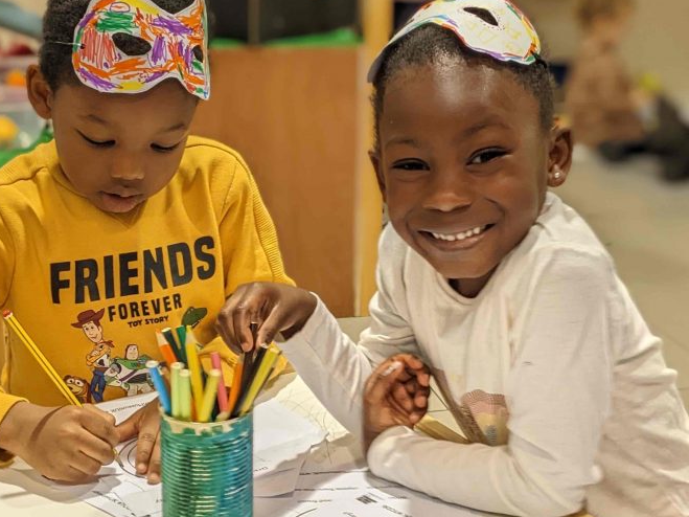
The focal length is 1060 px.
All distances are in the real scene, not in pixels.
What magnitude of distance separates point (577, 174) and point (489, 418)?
3.35 metres

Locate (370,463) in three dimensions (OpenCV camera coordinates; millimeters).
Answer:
(23, 180, 935)

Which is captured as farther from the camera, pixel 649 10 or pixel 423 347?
pixel 649 10

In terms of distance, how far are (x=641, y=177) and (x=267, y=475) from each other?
3.74 meters

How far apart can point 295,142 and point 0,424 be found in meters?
1.09

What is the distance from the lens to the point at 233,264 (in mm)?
1158

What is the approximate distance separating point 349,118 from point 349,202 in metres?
0.34

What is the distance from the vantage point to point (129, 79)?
942 mm

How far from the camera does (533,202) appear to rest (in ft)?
2.87

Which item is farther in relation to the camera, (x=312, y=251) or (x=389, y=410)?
(x=312, y=251)

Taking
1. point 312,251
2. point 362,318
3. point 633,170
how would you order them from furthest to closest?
1. point 633,170
2. point 312,251
3. point 362,318

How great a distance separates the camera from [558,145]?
36.2 inches

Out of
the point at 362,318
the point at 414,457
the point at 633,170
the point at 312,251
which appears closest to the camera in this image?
the point at 414,457

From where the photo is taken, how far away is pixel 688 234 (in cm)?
364

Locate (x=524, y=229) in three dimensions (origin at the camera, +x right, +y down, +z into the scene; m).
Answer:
(0.15, -0.02, 0.88)

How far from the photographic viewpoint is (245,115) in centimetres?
193

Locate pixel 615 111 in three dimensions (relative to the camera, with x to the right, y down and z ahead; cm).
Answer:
(113, -61, 443)

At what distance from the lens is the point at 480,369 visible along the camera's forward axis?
927 millimetres

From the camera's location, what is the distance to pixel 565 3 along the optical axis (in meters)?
4.81

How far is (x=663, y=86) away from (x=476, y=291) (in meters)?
4.47

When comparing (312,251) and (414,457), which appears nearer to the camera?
(414,457)

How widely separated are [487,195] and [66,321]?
46 cm

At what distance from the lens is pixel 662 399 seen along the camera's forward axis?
95 cm
